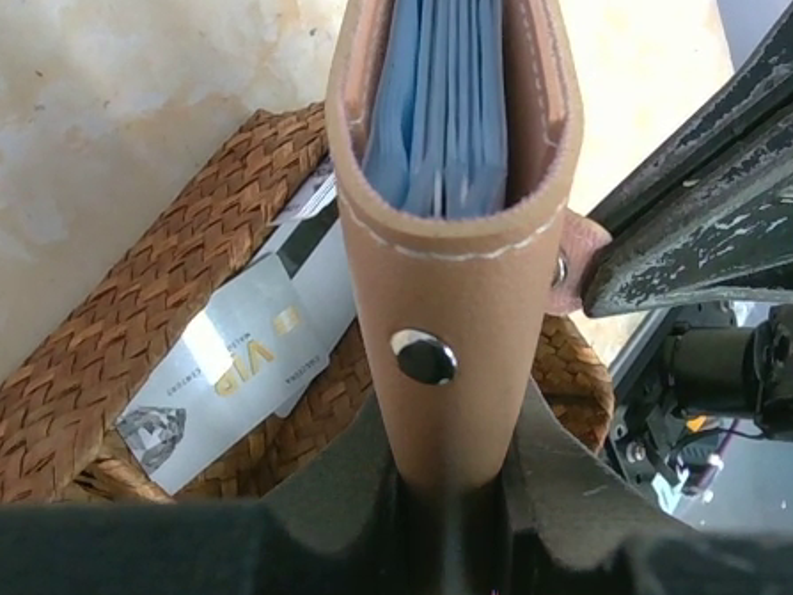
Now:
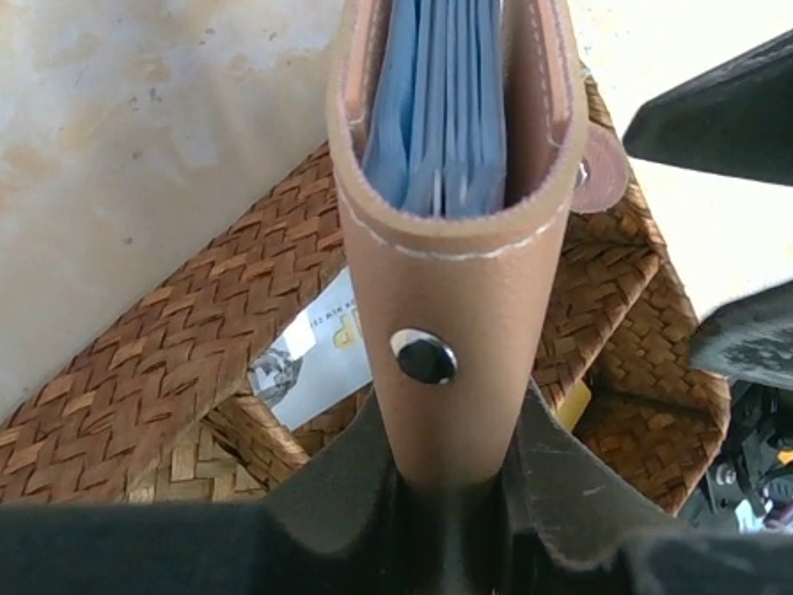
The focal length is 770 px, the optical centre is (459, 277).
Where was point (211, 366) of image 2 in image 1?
[68, 438]
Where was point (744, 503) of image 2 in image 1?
[657, 476]
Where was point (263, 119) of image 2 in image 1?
[108, 186]
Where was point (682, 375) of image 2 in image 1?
[564, 366]
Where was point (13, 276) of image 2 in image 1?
out of view
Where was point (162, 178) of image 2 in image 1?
[9, 259]
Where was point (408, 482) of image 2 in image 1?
on the gripper
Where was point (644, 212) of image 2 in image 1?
hidden
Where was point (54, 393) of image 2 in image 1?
out of view
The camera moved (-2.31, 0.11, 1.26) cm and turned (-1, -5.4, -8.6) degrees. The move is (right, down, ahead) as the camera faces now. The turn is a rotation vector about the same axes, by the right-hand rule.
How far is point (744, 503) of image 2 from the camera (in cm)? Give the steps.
In image 1: (657, 476)
Lens distortion: small
Corrected for the turn = (657, 476) rotated by (1, 5.4, 8.6) degrees = (703, 500)
Parallax in x = 703 - 744 = -41 px
Pixels from centre = 703 - 459 = 244 px
Depth = (focal length · move right - pixels from centre · move ahead) / parallax = (770 · (-2.31) - 244 · 1.26) / (-41) = (-1778.7 - 307.44) / (-41) = -2086.14 / (-41) = 50.9 cm
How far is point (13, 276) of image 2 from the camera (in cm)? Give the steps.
In image 1: out of view, so can't triangulate
Depth by eye ≈ 21.3 cm
